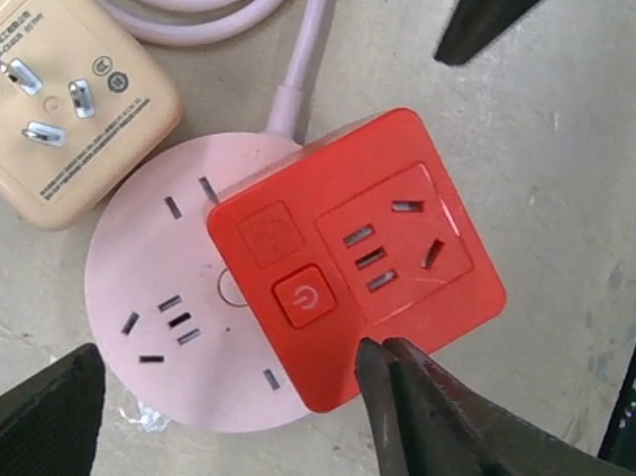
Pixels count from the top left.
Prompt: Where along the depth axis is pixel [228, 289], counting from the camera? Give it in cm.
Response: 22.0 cm.

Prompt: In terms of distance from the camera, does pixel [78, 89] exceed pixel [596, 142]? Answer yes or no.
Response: No.

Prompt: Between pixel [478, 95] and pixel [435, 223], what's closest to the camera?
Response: Pixel [435, 223].

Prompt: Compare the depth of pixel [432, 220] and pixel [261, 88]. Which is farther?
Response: Pixel [261, 88].

